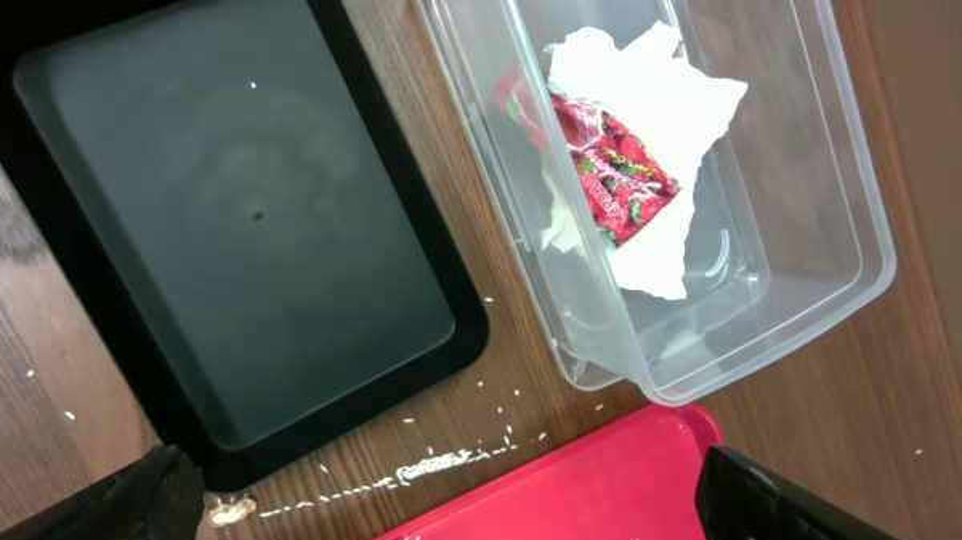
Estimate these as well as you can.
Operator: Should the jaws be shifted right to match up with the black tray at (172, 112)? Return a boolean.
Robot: False
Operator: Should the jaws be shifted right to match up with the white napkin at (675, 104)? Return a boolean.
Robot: True
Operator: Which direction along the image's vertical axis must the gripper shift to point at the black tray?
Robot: Up.
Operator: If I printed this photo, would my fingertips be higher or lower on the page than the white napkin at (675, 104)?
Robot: Lower.
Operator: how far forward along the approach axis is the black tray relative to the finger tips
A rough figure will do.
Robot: 24 centimetres.
